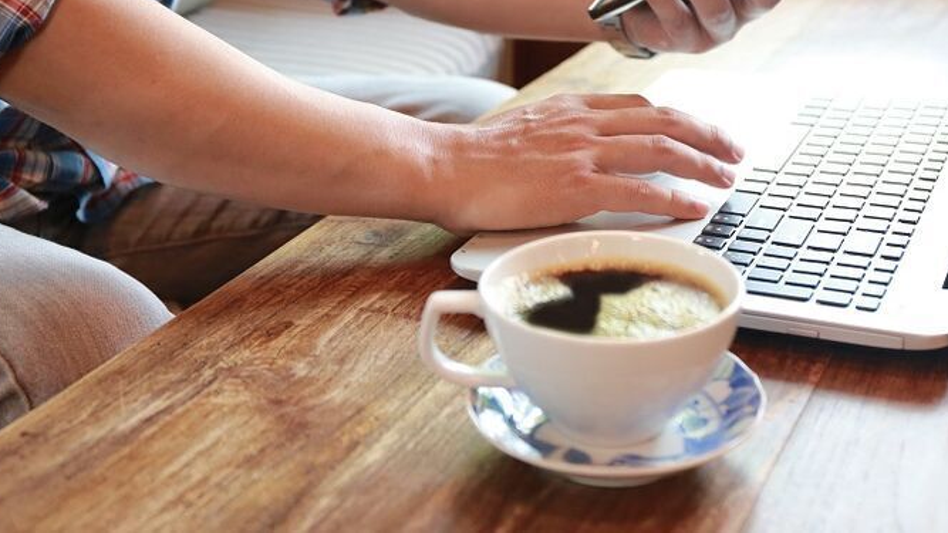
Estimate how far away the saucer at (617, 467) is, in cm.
62.7
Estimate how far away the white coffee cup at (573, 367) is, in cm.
59.5
